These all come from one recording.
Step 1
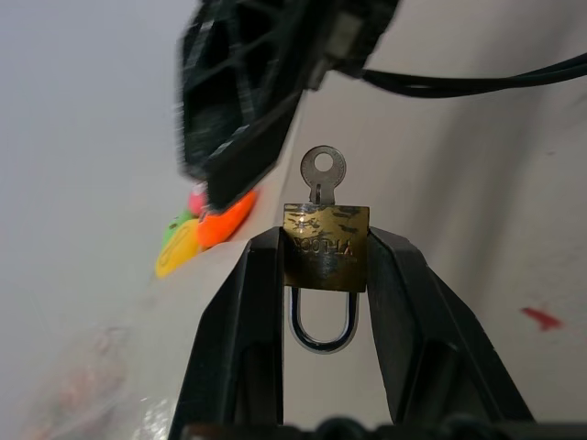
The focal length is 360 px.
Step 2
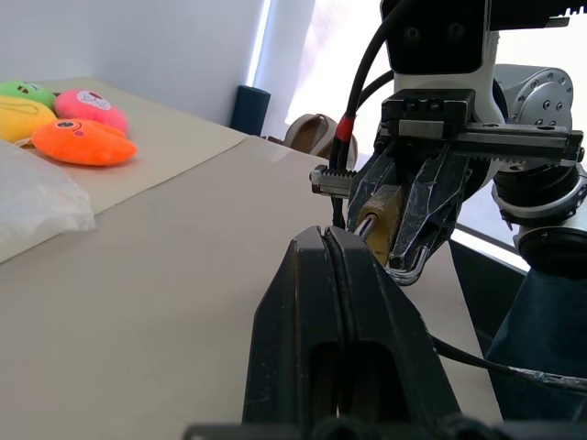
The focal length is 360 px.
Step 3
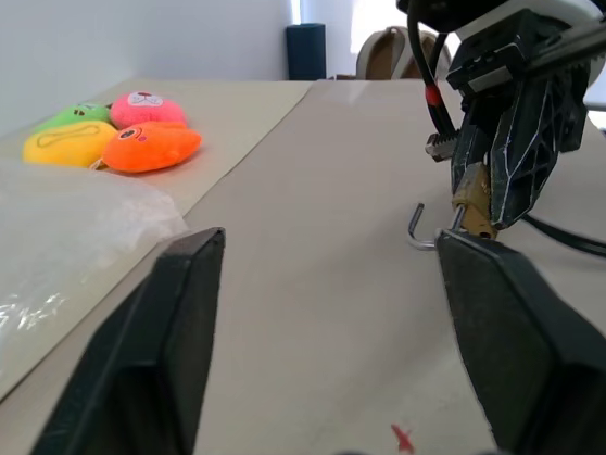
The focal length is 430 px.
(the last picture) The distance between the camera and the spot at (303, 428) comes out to 209 millimeters.
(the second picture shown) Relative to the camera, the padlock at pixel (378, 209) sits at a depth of 118 millimeters.
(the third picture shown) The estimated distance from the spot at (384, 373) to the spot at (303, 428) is 52 millimeters.
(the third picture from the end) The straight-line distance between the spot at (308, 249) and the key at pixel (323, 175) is 21 millimeters.
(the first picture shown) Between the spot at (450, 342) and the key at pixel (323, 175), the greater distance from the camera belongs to the key at pixel (323, 175).
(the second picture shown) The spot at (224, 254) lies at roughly 344 millimeters from the camera.
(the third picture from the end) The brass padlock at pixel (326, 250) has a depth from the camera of 94 millimeters.
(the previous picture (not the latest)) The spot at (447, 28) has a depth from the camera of 149 millimeters.
